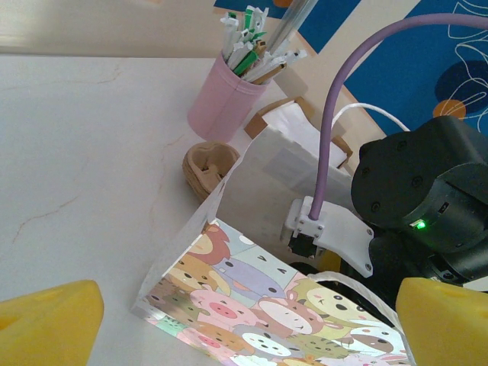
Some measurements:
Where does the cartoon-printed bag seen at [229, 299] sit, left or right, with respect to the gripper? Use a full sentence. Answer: With the gripper as reference, the cartoon-printed bag sits to the left.
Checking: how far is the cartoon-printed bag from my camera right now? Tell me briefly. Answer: The cartoon-printed bag sits 25.4cm from the camera.
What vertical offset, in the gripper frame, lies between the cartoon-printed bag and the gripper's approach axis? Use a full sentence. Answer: The end-effector-frame vertical offset from the gripper line to the cartoon-printed bag comes out to 12.7cm down.
